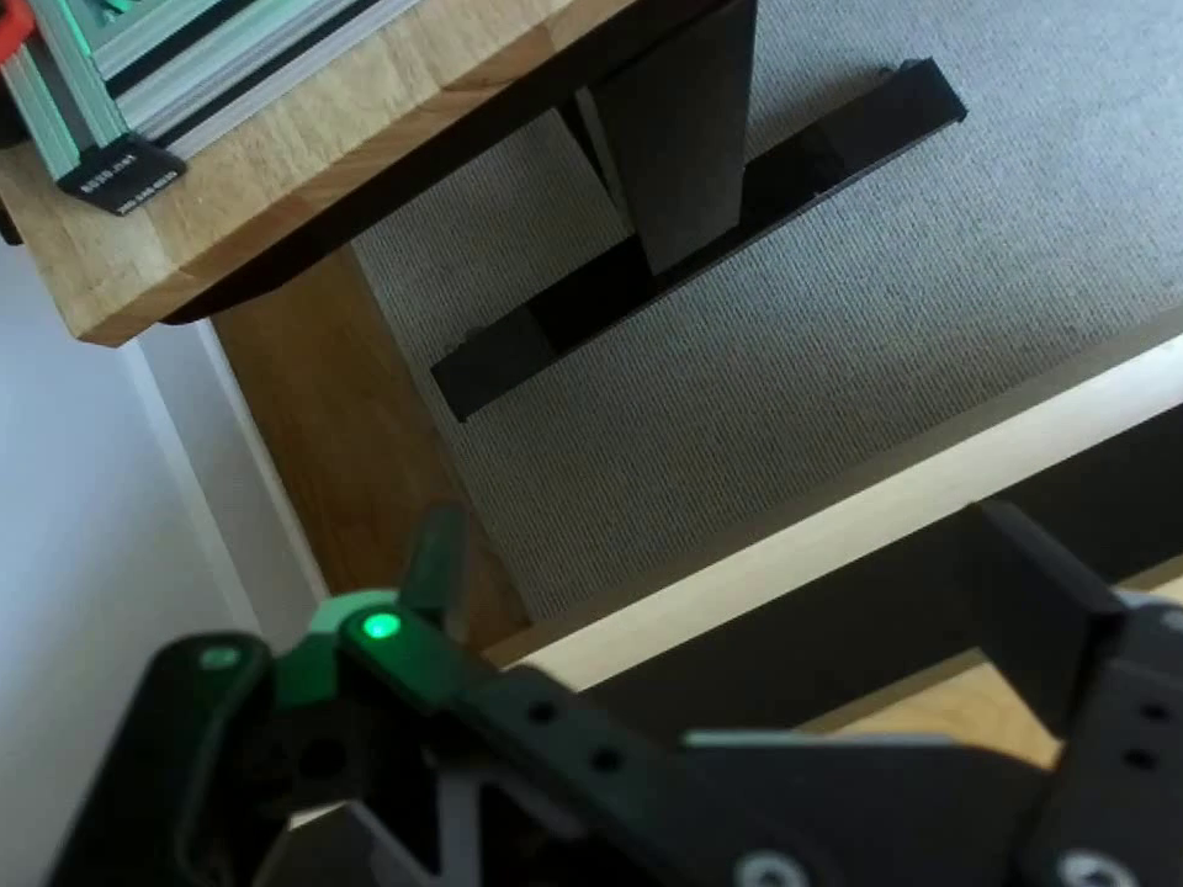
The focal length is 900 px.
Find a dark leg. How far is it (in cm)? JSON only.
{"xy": [908, 109], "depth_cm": 92.6}
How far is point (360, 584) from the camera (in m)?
1.143
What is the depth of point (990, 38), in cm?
101.9
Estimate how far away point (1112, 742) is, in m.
0.088
